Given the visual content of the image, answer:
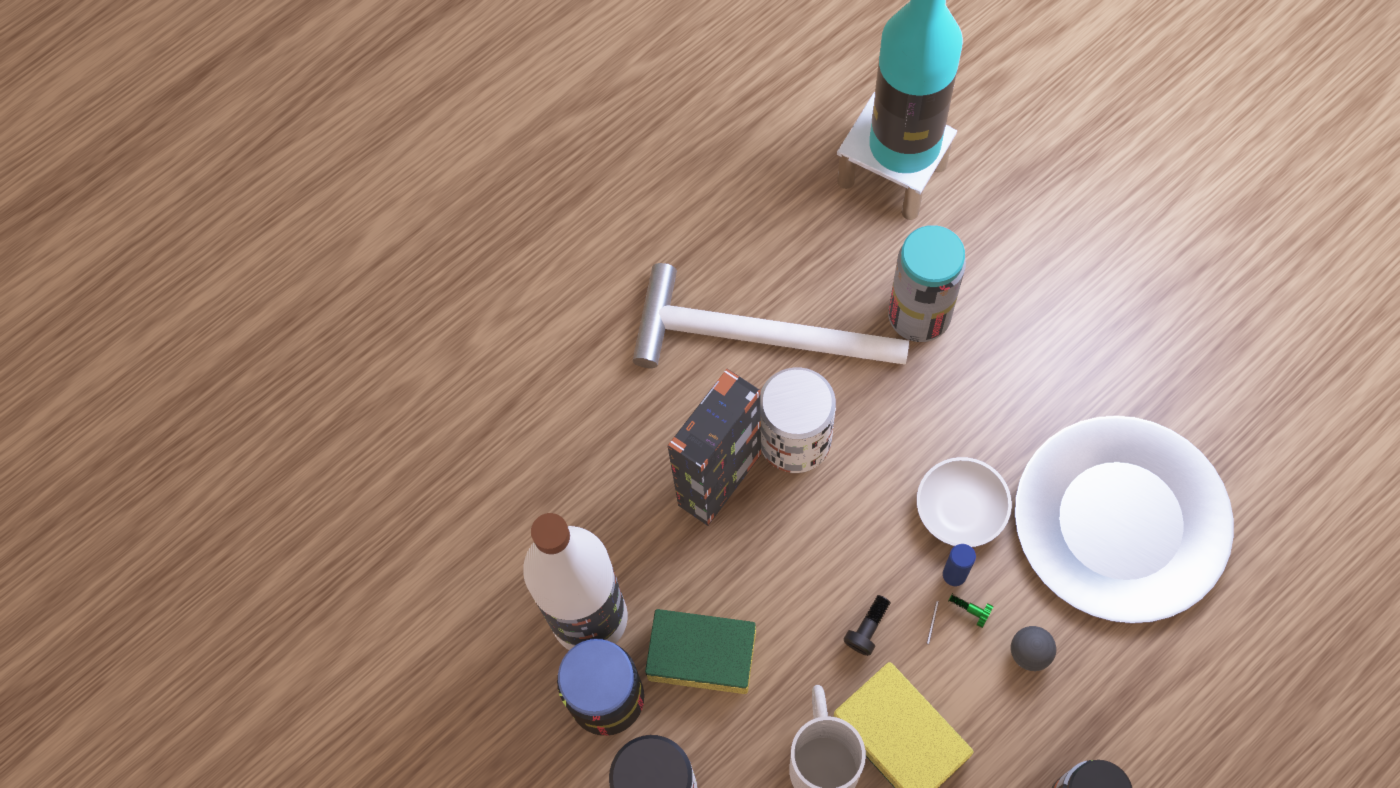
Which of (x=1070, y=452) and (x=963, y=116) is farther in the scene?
(x=963, y=116)

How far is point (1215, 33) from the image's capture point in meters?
1.743

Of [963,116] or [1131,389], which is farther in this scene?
[963,116]

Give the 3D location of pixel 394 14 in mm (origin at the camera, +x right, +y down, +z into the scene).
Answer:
(-355, -440, 1797)

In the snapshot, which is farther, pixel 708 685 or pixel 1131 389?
pixel 1131 389

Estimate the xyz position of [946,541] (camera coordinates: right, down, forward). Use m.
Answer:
(0.241, 0.144, 1.517)

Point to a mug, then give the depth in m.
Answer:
(826, 750), 1.467 m

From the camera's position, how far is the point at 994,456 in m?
1.571

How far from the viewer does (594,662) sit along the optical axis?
4.589 ft

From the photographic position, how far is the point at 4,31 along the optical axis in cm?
181.0

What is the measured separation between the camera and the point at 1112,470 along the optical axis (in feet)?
5.108

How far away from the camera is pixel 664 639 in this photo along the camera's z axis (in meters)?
1.480

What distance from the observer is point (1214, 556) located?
1.510 metres

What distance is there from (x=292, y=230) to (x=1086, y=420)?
0.873m

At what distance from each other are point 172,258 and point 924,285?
2.685ft

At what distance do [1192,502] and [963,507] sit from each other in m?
0.226

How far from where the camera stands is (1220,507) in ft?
5.011

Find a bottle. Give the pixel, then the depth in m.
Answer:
(573, 583), 1.317 m

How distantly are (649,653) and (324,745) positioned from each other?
0.327m
